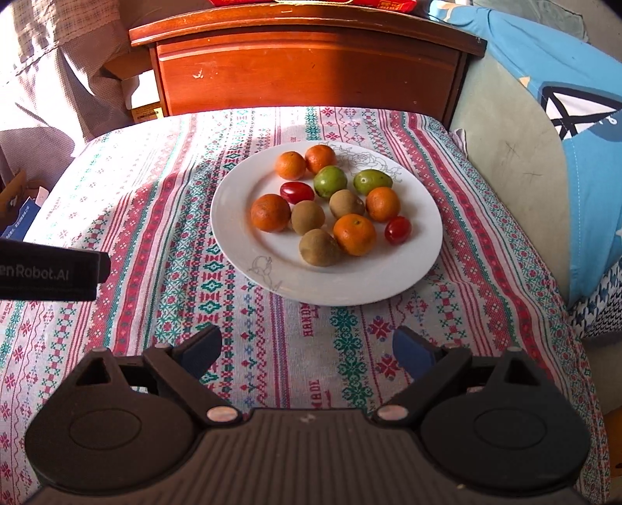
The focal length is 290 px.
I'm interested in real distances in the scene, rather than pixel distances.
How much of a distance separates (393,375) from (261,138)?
299 millimetres

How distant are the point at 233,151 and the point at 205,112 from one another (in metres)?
0.138

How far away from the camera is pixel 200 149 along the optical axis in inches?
12.65

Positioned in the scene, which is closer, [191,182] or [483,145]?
[191,182]

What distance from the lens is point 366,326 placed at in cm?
19.5

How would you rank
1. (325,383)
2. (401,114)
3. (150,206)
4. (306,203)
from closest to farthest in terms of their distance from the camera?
(325,383) < (306,203) < (150,206) < (401,114)

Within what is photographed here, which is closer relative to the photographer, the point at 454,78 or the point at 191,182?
the point at 191,182

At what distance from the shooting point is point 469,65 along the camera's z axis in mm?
311

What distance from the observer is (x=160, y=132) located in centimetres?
34.5

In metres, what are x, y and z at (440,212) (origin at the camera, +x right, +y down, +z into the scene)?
(0.134, -0.049, 0.267)

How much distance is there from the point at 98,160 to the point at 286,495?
45.2cm

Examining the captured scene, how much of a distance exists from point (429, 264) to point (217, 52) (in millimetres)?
370

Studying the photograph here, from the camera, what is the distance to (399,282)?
0.666 feet

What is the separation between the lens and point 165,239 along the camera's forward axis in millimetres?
234

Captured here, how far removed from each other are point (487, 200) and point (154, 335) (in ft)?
1.129

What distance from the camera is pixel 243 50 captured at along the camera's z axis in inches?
12.01

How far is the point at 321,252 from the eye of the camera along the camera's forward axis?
0.205 metres

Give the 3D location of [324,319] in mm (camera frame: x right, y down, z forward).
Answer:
(12, 40, 196)

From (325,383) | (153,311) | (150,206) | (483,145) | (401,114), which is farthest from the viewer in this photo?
(401,114)

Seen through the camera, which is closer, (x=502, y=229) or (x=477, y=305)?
(x=477, y=305)

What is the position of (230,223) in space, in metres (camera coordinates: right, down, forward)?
(-0.063, -0.031, 0.232)

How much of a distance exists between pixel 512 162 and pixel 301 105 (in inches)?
11.66

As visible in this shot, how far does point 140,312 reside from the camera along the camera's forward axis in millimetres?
193
